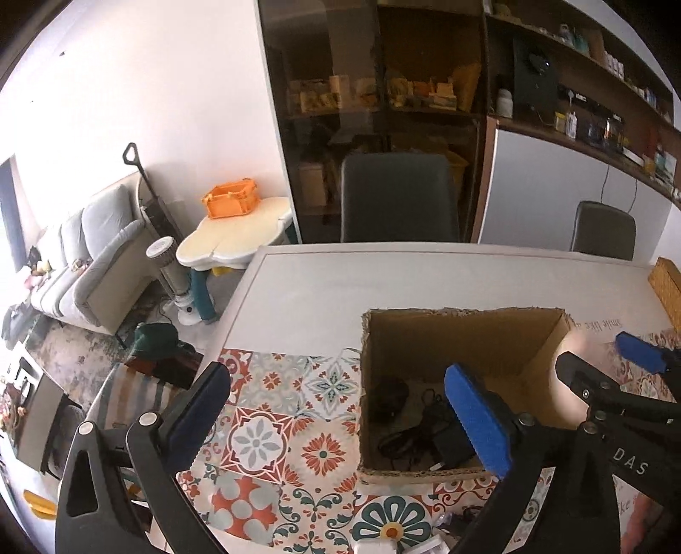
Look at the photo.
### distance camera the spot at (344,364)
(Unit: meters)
Roughly 0.380 m from the viewpoint.

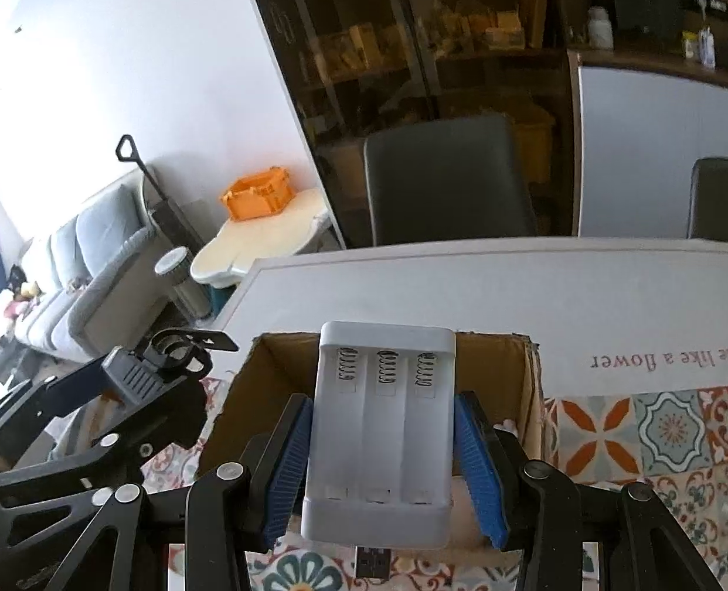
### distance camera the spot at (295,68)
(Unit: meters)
Roughly 0.989 m from the viewpoint.

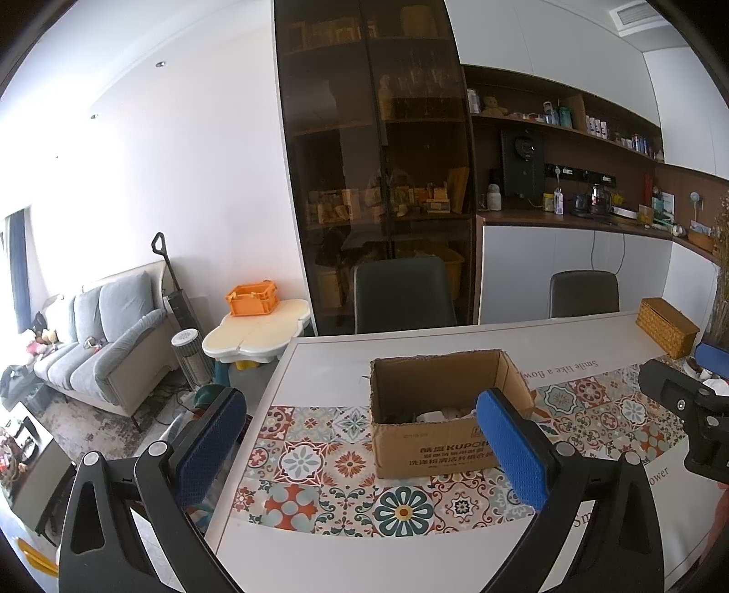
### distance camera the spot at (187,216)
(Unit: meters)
Roughly 1.611 m from the viewpoint.

